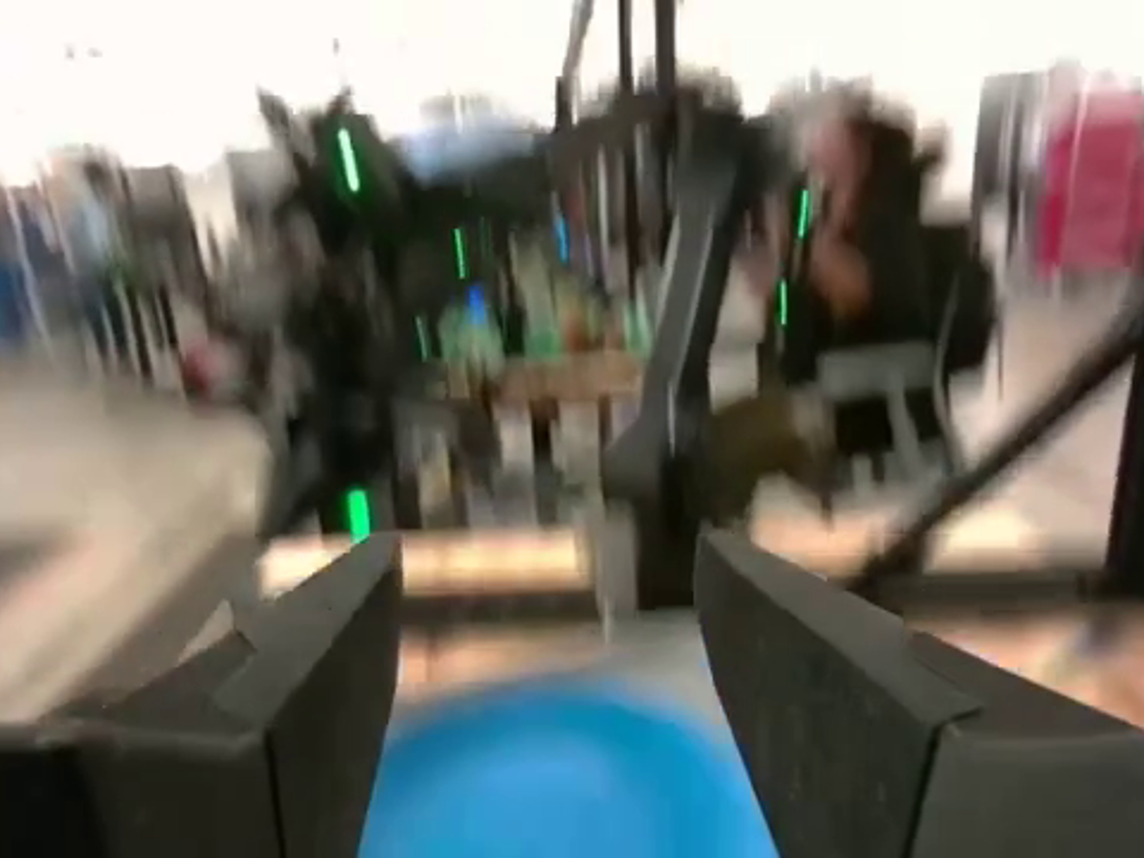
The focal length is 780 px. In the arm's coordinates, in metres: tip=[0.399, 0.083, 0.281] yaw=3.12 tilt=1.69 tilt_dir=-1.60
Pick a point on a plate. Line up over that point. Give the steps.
Plate: at (556, 763)
Where the gripper would land: below the picture
Error right in the picture ≈ 0.004 m
Error up in the picture ≈ 0.336 m
Picture right, in the arm's axes = (cos(yaw), sin(yaw)) = (cos(3.12), sin(3.12)) = (-1.000, 0.022)
Picture up, in the arm's axes = (-sin(yaw), cos(yaw)) = (-0.022, -1.000)
Move = error right * picture right + error up * picture up = 0.004 * (-1.000, 0.022) + 0.336 * (-0.022, -1.000) = (-0.011, -0.336) m
Target = tip + move = (0.399, 0.083) + (-0.011, -0.336) = (0.388, -0.253) m
Distance to move = sqrt((-0.011)^2 + (-0.336)^2) = 0.336 m
Lined up to begin with (within 0.02 m)? 0.336 >= 0.02, so no
